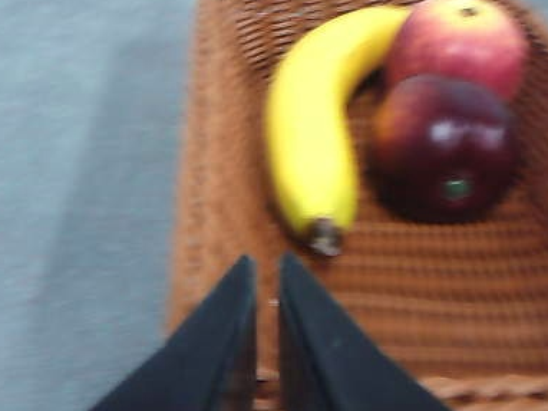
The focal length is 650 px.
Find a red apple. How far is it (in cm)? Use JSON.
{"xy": [455, 36], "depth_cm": 32.1}
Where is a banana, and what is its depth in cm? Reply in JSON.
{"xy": [316, 79], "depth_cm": 32.3}
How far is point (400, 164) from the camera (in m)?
0.281
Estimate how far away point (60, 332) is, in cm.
24.8
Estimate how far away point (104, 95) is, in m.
0.393
